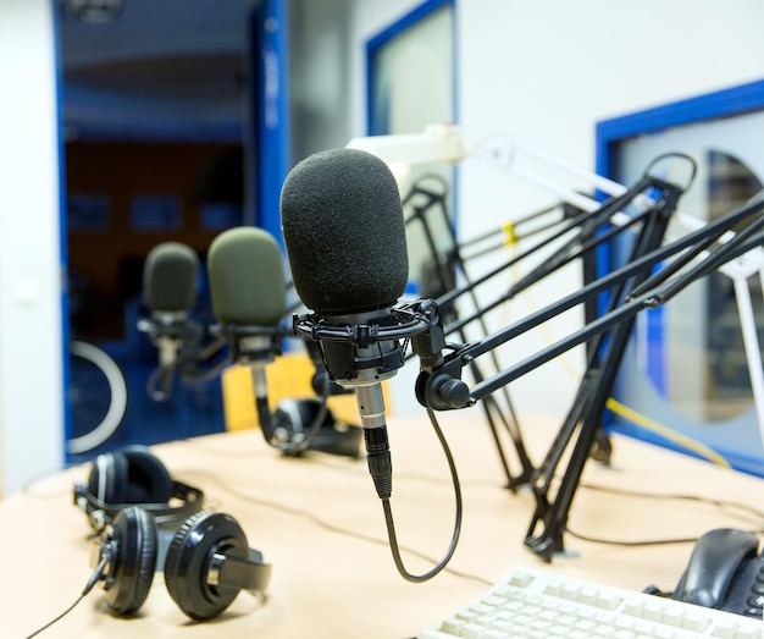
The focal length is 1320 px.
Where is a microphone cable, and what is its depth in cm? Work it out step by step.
Pixel: (457, 518)
Edge pixels: (411, 582), (432, 409)
Size in the image = sqrt((432 - 411)^2 + (582 - 409)^2) = 174 px
Actual size ≈ 15.8 cm
Depth = focal length * actual size / size in the image = 1320 * 15.8 / 174 = 119.9 cm
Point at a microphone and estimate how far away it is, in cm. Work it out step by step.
Pixel: (352, 280)
Edge pixels: (332, 150), (386, 497)
Size in the image = sqrt((386 - 332)^2 + (497 - 150)^2) = 351 px
Actual size ≈ 28.3 cm
Depth = focal length * actual size / size in the image = 1320 * 28.3 / 351 = 106.4 cm
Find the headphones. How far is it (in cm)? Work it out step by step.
Pixel: (186, 562)
Edge pixels: (93, 557), (269, 567)
Size in the image = sqrt((269 - 93)^2 + (567 - 557)^2) = 176 px
Actual size ≈ 16.5 cm
Depth = focal length * actual size / size in the image = 1320 * 16.5 / 176 = 123.8 cm
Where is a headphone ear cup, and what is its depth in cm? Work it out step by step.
Pixel: (198, 562)
Edge pixels: (189, 616), (214, 512)
Size in the image = sqrt((214 - 189)^2 + (616 - 512)^2) = 107 px
Actual size ≈ 9.9 cm
Depth = focal length * actual size / size in the image = 1320 * 9.9 / 107 = 122.1 cm
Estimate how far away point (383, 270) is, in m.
1.064
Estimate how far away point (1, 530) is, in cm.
152.0
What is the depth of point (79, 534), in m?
1.509
